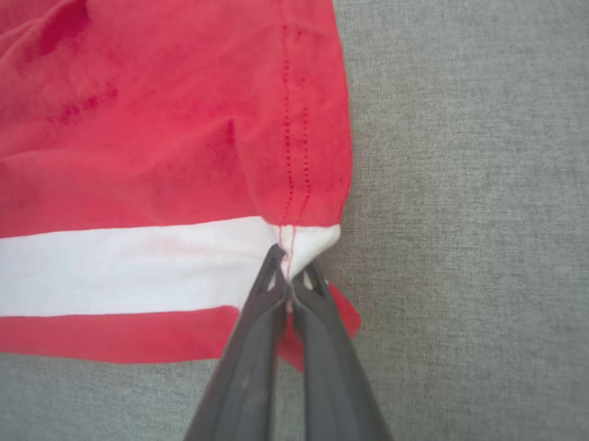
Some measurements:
Operator: Is it more than 13 centimetres from the camera to pixel column 527, row 250? True or false?
Robot: false
Operator: Along the viewing direction, how far away is pixel column 399, row 334? Use cm. Just the number.
Robot: 10.1
Operator: Based on this photo, what's the distance between pixel column 423, row 61 and pixel column 529, row 303? Use cm. Just the number.
Robot: 10.5
Operator: how far away is pixel column 472, row 21 from the camera in this shot
Use cm. Just the number.
Robot: 13.2
Operator: When you look at this picture and think about how far things are from the camera, which would you say is nearer, pixel column 72, row 329 or pixel column 529, row 303?
Robot: pixel column 529, row 303
Operator: How far is pixel column 423, row 61 from where the picture was taken? Use cm. Just the number.
Robot: 13.0
Operator: Give me the depth of pixel column 104, row 417. Use cm. Just the number.
Robot: 12.3
